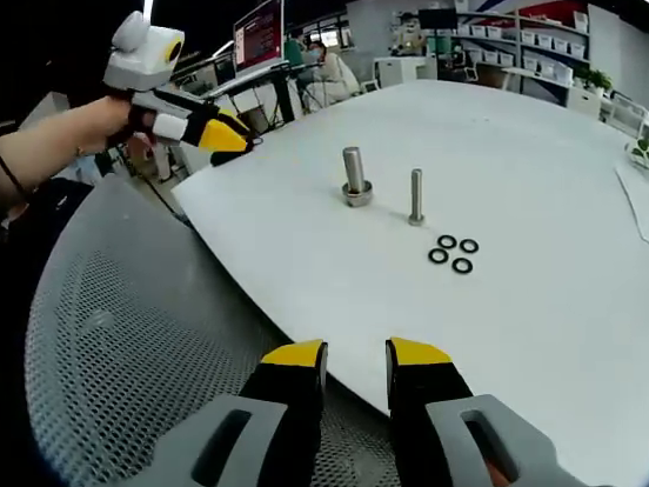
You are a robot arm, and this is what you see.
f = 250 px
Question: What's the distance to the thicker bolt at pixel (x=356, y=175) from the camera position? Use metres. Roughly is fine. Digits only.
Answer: 0.27

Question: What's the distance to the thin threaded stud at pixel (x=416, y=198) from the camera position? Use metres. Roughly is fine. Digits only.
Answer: 0.22

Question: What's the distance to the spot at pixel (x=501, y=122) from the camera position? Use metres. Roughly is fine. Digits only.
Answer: 0.41

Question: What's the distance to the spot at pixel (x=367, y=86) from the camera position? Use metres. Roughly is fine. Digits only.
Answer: 2.20

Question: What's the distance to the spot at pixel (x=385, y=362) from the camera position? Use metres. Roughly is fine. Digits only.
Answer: 0.15

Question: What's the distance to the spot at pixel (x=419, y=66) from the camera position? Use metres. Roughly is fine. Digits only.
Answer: 2.97

